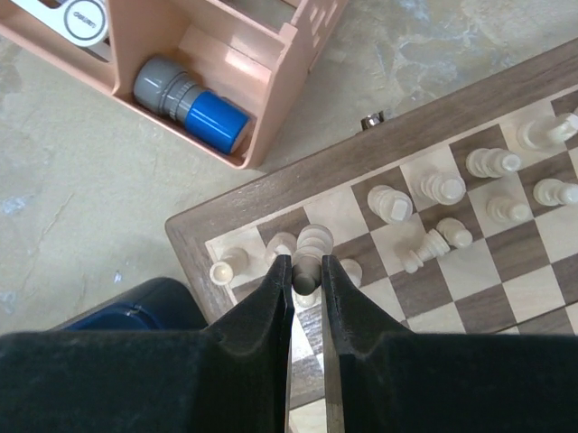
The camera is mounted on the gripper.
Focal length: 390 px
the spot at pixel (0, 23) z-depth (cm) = 22.3
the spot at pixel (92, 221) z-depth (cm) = 27.5
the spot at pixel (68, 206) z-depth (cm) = 27.5
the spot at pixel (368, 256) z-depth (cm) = 23.4
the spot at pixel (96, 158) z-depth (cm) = 26.9
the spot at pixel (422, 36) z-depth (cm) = 23.8
